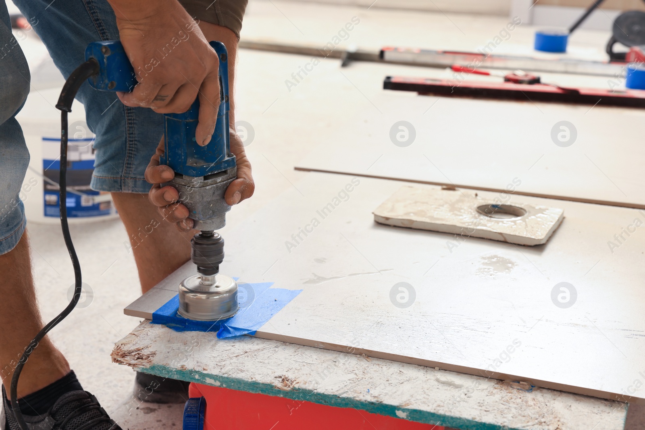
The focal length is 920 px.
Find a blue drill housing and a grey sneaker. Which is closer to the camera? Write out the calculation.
Blue drill housing: at (173, 123), depth ~ 113.5 cm
Grey sneaker: at (160, 389), depth ~ 144.3 cm
Compare the depths: 113.5 < 144.3
Closer: blue drill housing
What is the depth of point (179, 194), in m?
1.167
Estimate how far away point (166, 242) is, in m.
1.422
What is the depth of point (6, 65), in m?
1.188
